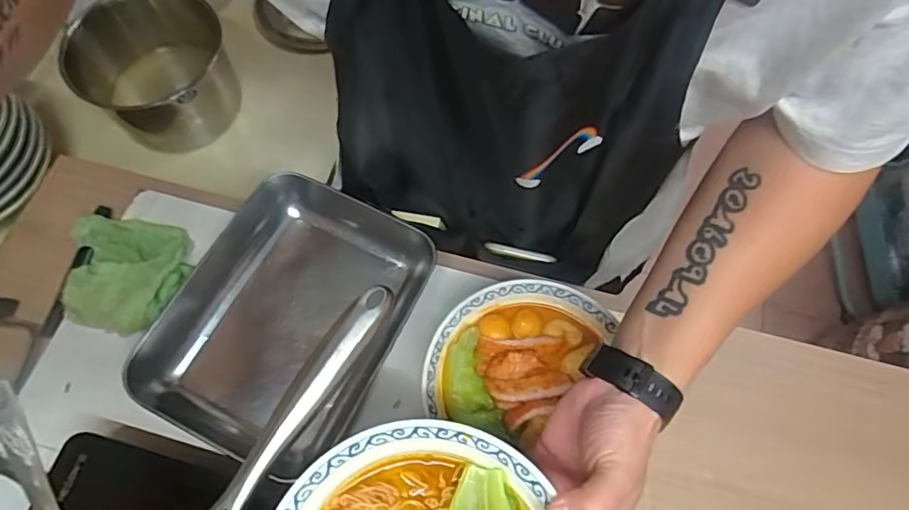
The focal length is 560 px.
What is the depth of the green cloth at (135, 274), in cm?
55.0
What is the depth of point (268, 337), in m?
0.510
